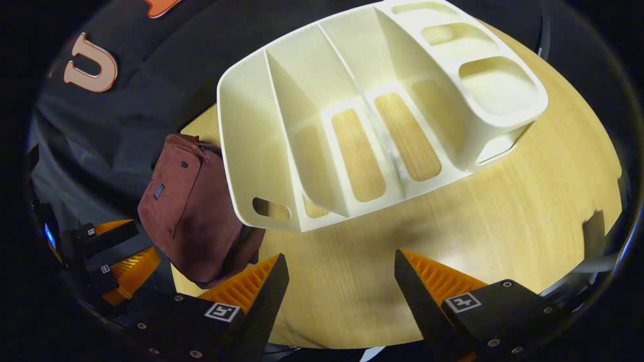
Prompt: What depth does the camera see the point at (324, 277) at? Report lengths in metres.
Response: 0.293m

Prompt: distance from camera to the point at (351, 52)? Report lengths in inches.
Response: 10.0in

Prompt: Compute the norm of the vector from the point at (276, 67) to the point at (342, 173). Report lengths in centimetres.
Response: 20.5cm

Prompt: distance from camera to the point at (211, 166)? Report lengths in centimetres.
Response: 34.9cm

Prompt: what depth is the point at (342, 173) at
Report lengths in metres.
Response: 0.319m

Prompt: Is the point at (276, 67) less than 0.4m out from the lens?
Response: Yes

